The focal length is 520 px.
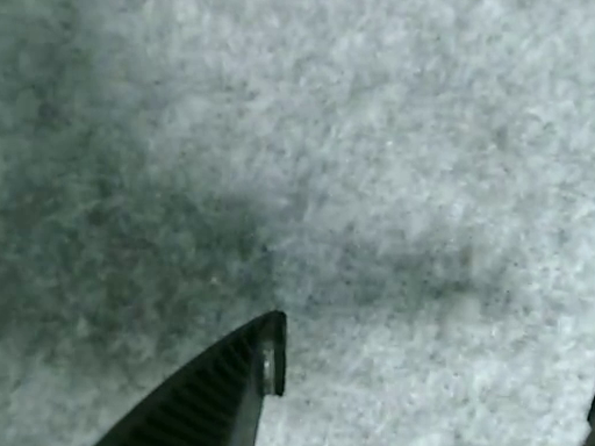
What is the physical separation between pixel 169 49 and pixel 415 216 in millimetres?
72

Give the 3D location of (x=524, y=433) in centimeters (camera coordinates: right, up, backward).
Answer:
(5.9, -5.5, -13.3)

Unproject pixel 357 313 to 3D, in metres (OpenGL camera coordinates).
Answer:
(0.015, -0.023, -0.130)

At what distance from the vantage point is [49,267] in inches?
4.85

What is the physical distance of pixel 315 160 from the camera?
0.424 ft

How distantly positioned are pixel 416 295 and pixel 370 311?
0.013m

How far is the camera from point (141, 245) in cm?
12.5

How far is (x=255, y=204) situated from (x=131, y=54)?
4.5cm

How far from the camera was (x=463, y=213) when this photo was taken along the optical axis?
0.434ft

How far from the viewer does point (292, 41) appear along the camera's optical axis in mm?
129

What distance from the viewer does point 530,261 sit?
0.133m

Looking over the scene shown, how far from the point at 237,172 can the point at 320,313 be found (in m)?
0.040

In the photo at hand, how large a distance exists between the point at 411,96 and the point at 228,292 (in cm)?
6.6

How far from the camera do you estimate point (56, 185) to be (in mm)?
124

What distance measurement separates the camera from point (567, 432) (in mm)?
135

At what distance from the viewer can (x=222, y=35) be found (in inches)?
5.01

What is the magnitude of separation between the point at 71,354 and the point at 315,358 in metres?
0.056

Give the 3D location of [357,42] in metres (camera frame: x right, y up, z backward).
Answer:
(0.015, 0.045, -0.130)
